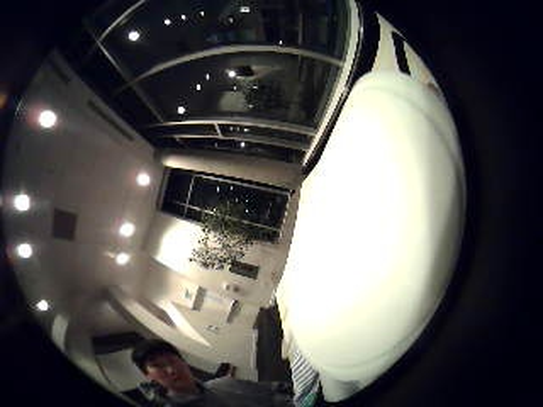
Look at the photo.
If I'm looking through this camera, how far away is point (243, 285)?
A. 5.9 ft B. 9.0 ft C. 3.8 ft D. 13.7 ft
B
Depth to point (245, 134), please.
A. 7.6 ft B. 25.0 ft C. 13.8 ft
A
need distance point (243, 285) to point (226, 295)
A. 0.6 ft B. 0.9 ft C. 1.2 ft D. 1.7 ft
D
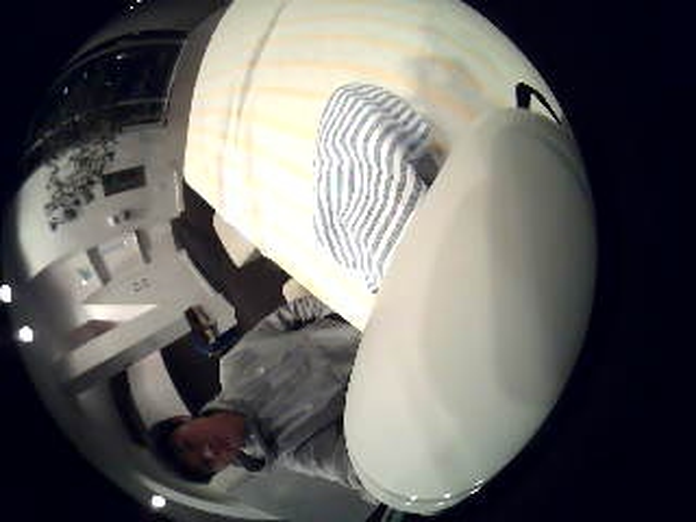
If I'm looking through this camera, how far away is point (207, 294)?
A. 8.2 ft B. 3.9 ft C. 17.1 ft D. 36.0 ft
A
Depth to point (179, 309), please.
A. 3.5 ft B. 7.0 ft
B
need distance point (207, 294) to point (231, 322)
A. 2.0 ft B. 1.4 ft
A
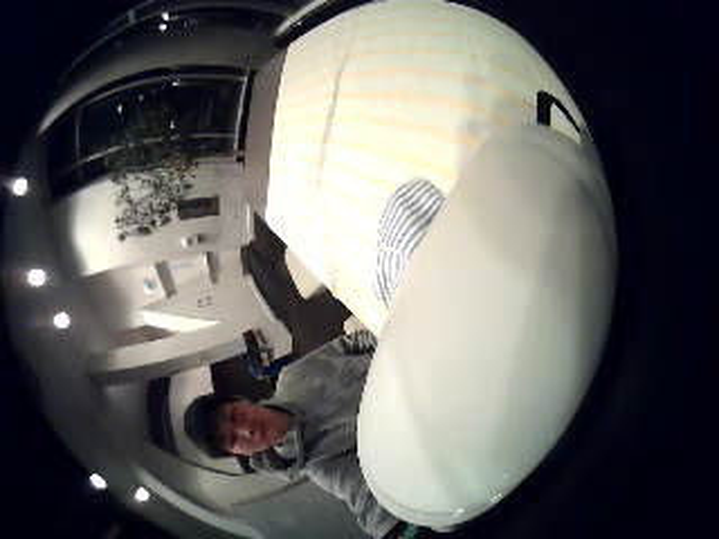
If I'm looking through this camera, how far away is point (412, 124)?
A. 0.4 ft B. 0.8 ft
B
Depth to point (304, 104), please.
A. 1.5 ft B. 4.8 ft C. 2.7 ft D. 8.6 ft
A
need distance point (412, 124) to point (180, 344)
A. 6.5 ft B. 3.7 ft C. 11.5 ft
C
